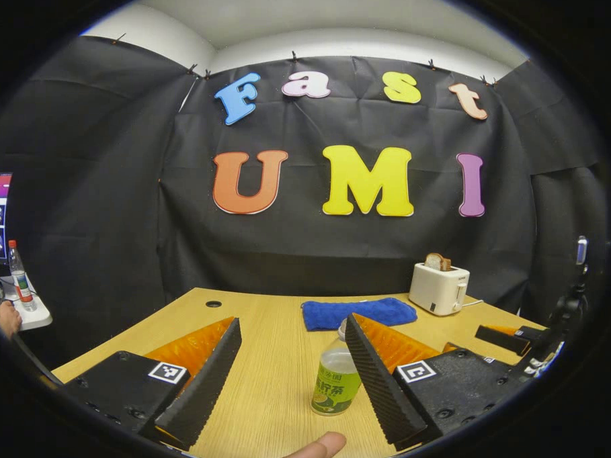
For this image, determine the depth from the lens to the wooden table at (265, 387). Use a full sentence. The wooden table at (265, 387) appears at a camera distance of 241mm.
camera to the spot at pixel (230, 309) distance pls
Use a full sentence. Looking through the camera, the spot at pixel (230, 309) is about 550mm away.
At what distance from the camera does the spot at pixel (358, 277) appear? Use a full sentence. In this image, the depth of the spot at pixel (358, 277) is roughly 704mm.
